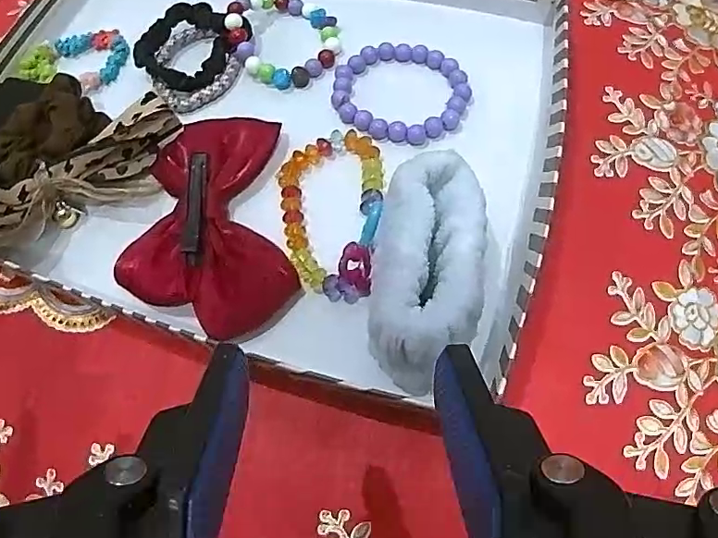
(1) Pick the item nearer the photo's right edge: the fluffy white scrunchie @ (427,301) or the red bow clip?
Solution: the fluffy white scrunchie
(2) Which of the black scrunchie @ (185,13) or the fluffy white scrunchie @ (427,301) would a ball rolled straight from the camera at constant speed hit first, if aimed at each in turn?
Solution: the fluffy white scrunchie
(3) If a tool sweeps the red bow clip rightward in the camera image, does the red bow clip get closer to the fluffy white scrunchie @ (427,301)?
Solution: yes
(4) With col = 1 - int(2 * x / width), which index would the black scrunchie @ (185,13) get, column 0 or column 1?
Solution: column 1
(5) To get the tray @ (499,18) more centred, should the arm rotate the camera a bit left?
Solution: no
